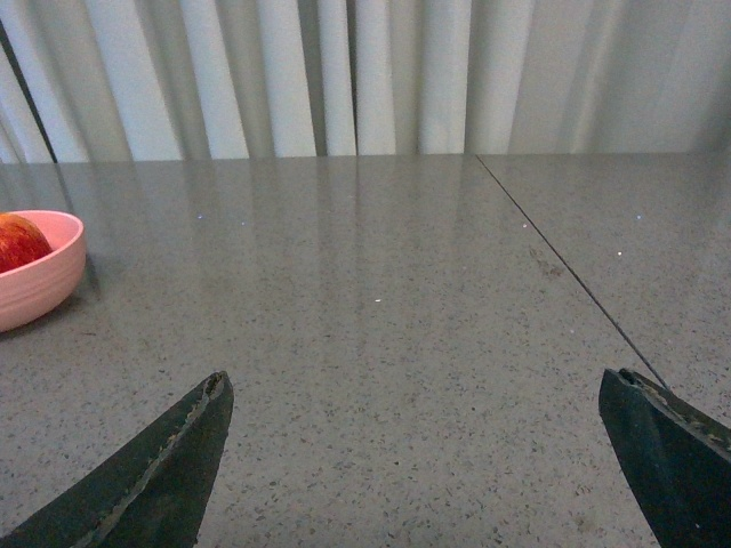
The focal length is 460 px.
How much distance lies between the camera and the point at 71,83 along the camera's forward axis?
69.1cm

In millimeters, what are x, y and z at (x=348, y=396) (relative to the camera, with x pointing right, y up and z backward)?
(-10, -68, -265)

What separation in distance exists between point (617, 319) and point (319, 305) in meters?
0.220

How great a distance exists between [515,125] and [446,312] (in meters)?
0.499

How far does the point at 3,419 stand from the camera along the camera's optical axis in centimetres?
25.4

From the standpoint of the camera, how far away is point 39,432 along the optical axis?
0.246m

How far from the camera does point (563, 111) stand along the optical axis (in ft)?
2.355

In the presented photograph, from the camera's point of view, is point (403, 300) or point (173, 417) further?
point (403, 300)

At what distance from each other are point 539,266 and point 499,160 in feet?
1.106

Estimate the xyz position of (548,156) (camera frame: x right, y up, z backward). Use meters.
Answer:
(0.282, 0.190, -0.700)

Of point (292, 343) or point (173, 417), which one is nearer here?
point (173, 417)

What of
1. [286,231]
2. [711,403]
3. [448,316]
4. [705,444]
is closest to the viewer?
[705,444]

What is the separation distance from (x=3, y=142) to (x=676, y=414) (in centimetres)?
92.2

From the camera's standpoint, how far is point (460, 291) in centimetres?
36.4

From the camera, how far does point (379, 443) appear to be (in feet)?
0.776

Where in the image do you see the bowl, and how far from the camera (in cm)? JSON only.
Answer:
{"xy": [39, 285], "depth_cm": 30.5}

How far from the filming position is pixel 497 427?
0.801 ft

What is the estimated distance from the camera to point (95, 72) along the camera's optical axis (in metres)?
0.686
